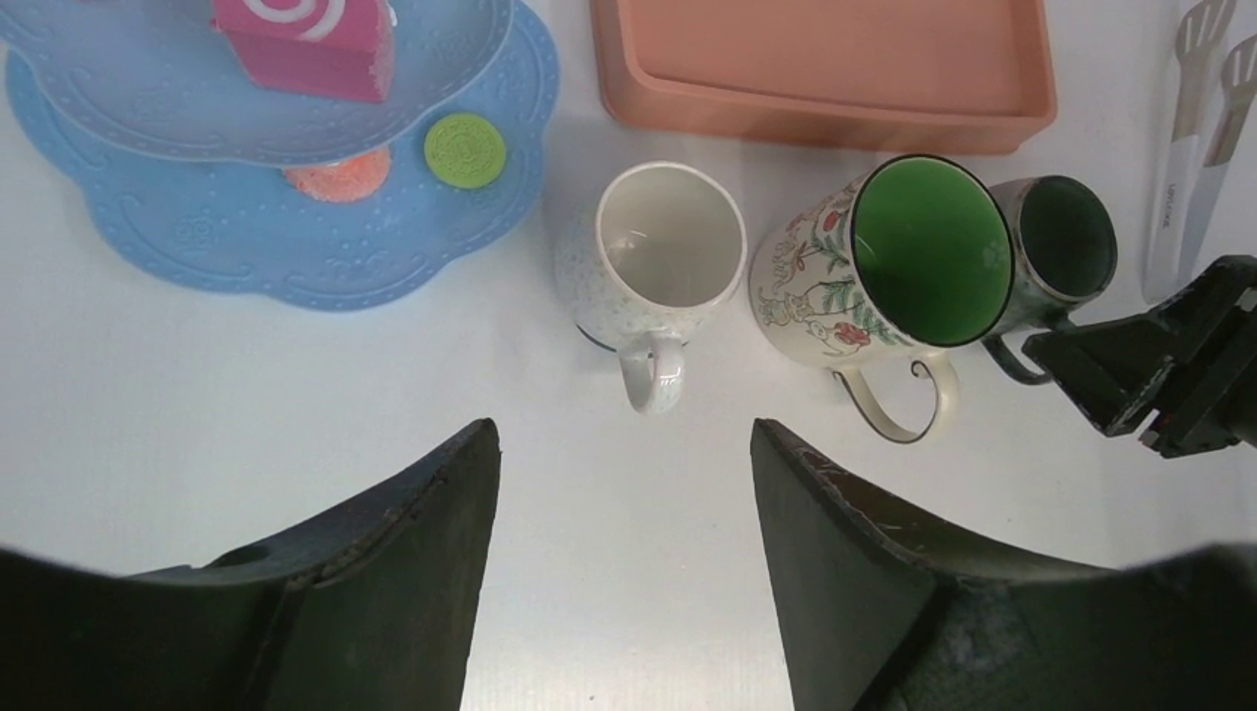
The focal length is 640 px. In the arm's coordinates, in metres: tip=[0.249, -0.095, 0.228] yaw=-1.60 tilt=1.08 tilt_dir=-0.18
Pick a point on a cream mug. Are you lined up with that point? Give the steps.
Cream mug: at (652, 248)
Going straight down, the gripper lands at: (520, 456)
Offset right in the picture ≈ 0.075 m
Offset up in the picture ≈ 0.125 m
Picture right, in the arm's axes = (cos(yaw), sin(yaw)) = (cos(-1.60), sin(-1.60)) = (-0.029, -1.000)
Picture up, in the arm's axes = (-sin(yaw), cos(yaw)) = (1.000, -0.029)
Move = offset right × picture right + offset up × picture up = 0.075 × (-0.029, -1.000) + 0.125 × (1.000, -0.029) = (0.123, -0.079) m
Target = tip + move = (0.249, -0.095) + (0.123, -0.079) = (0.372, -0.174) m
Distance to move = √(0.123² + (-0.079)²) = 0.146 m
Lined up (within 0.02 m)? 0.146 ≥ 0.02, so no
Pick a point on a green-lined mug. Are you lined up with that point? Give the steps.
Green-lined mug: at (884, 273)
Going straight down, the gripper lands at: (520, 456)
Offset right in the picture ≈ 0.227 m
Offset up in the picture ≈ 0.117 m
Picture right, in the arm's axes = (cos(yaw), sin(yaw)) = (cos(-1.60), sin(-1.60)) = (-0.029, -1.000)
Picture up, in the arm's axes = (-sin(yaw), cos(yaw)) = (1.000, -0.029)
Move = offset right × picture right + offset up × picture up = 0.227 × (-0.029, -1.000) + 0.117 × (1.000, -0.029) = (0.110, -0.230) m
Target = tip + move = (0.249, -0.095) + (0.110, -0.230) = (0.359, -0.325) m
Distance to move = √(0.110² + (-0.230)²) = 0.255 m
Lined up (within 0.02 m)? 0.255 ≥ 0.02, so no
